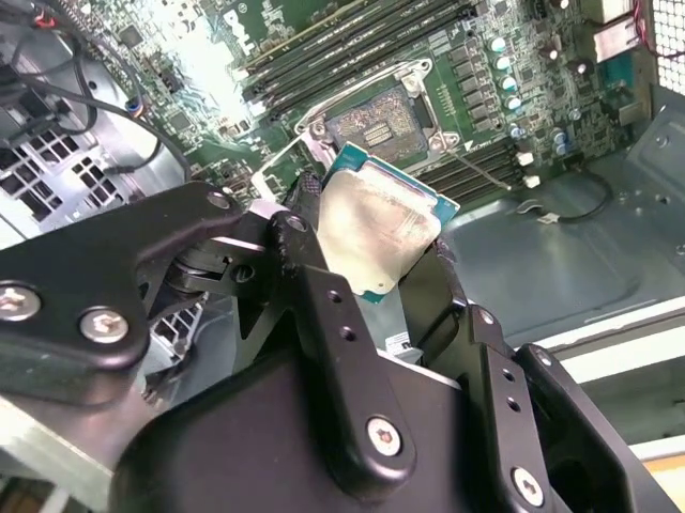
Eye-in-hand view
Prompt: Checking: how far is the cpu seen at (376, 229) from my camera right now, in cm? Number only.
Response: 14.4

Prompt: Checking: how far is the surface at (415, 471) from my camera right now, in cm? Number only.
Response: 6.7

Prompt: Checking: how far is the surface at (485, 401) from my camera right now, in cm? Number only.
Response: 8.3

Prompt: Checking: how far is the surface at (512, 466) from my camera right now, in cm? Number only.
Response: 6.9

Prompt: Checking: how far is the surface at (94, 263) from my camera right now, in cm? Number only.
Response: 6.8

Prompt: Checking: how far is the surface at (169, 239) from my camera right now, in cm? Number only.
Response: 8.3

